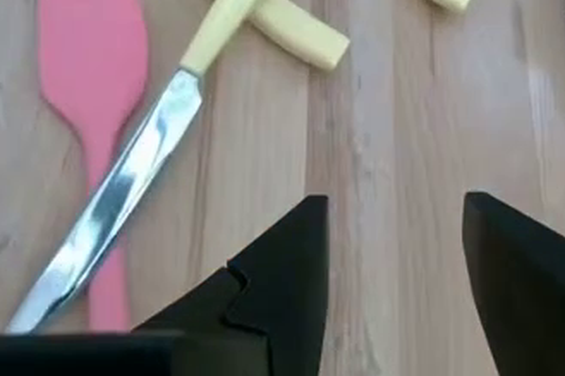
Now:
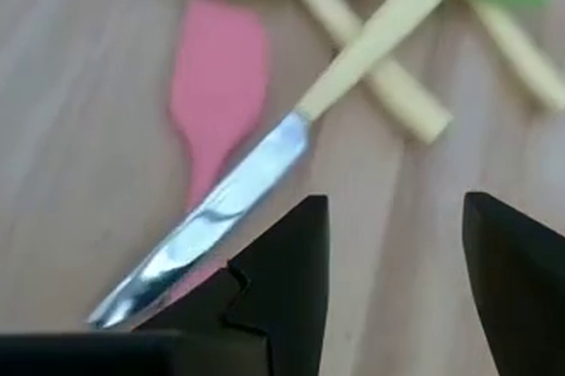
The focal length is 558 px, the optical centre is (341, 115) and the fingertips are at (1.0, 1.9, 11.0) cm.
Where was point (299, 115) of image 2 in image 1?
[188, 72]
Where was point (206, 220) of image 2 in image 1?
[111, 201]
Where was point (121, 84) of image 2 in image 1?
out of view
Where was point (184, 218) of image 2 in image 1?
[87, 205]
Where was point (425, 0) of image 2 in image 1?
out of view
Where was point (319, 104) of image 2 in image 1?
[205, 55]
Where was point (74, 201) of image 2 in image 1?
out of view
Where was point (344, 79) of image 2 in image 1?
[227, 25]
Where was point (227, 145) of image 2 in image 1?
[117, 119]
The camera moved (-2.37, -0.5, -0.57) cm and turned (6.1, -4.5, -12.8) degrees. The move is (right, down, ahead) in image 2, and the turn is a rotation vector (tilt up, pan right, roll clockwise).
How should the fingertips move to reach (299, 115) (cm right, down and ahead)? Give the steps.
In image 1: (188, 72)
Lens distortion: small
Without the rotation = (188, 72) rotated by (-6.1, 4.5, 12.8) degrees = (241, 104)
Parallax in x = 241 − 299 = -58 px
Pixels from centre = 241 − 341 = -100 px
Depth = (focal length × move right − pixels from centre × move ahead) / parallax = (558 × (-2.37) − (-100) × (-0.57)) / (-58) = (-1322.46 − 57) / (-58) = -1379.46 / (-58) = 23.8 cm
Right of the camera = (x − centre x) × depth / focal length = (299 − 341) × 23.8 / 558 = -1.8 cm
Down from the camera = (y − centre y) × depth / focal length = (115 − 115) × 23.8 / 558 = 0.0 cm
From the fingertips = (right, down, depth) − fingertips = (-1.8, 0.0, 23.8) − (1.0, 1.9, 11.0) = (-2.8, -1.9, 12.8) cm
Would closing now pinch that exact spot? no
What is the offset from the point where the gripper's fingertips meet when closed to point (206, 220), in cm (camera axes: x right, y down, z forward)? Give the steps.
In image 1: (111, 201)
Lens distortion: small
Without the rotation = (111, 201) rotated by (-6.1, 4.5, 12.8) degrees = (138, 211)
Parallax in x = 138 − 206 = -68 px
Pixels from centre = 138 − 341 = -203 px
Depth = (focal length × move right − pixels from centre × move ahead) / parallax = (558 × (-2.37) − (-203) × (-0.57)) / (-68) = (-1322.46 − 115.71) / (-68) = -1438.17 / (-68) = 21.1 cm
Right of the camera = (x − centre x) × depth / focal length = (206 − 341) × 21.1 / 558 = -5.1 cm
Down from the camera = (y − centre y) × depth / focal length = (220 − 115) × 21.1 / 558 = 4.0 cm
From the fingertips = (right, down, depth) − fingertips = (-5.1, 4.0, 21.1) − (1.0, 1.9, 11.0) = (-6.1, 2.1, 10.1) cm
Would closing now pinch that exact spot? no
